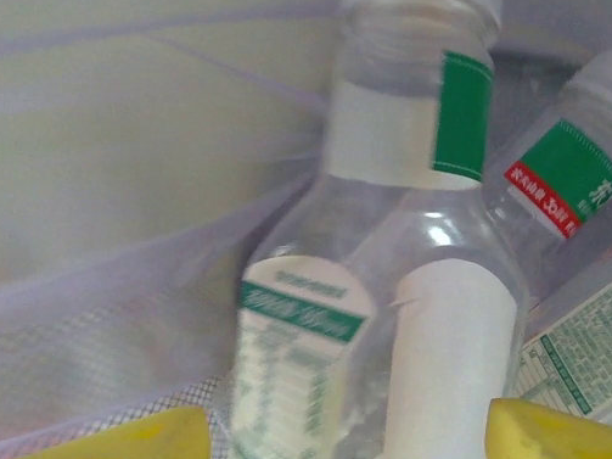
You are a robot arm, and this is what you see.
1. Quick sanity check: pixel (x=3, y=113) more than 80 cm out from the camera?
no
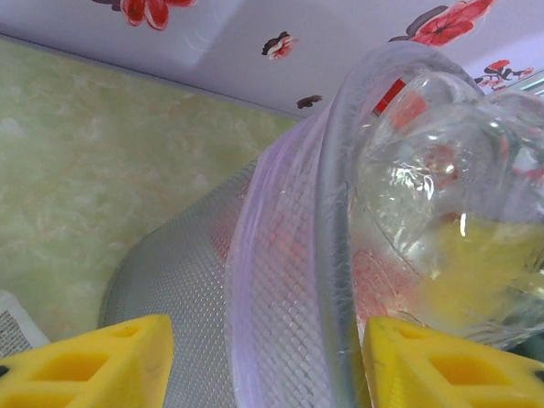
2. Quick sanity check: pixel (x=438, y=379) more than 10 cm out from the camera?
no
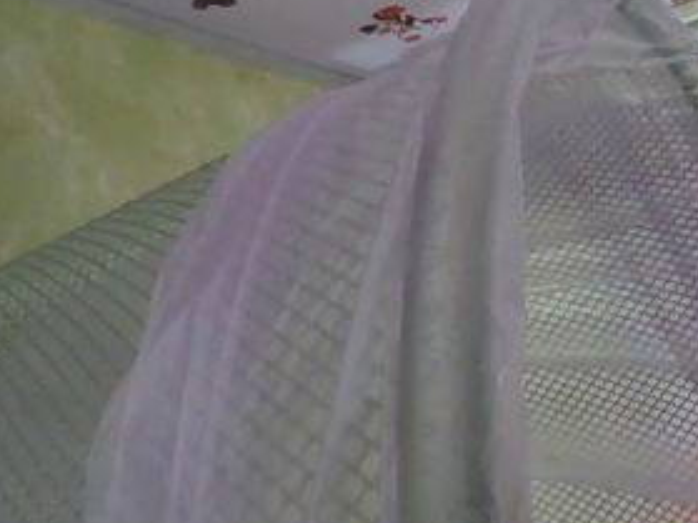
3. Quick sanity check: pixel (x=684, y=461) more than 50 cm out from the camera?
no
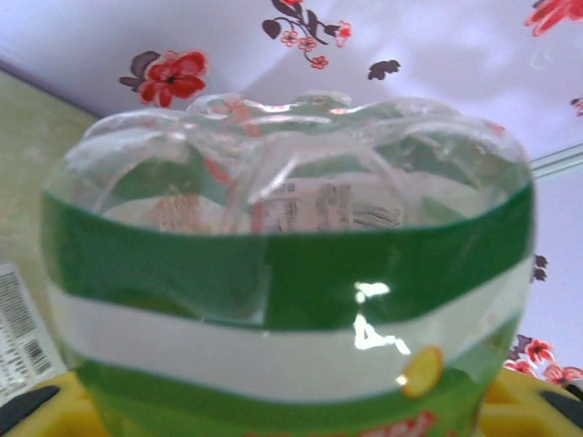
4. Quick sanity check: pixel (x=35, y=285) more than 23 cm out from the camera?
yes
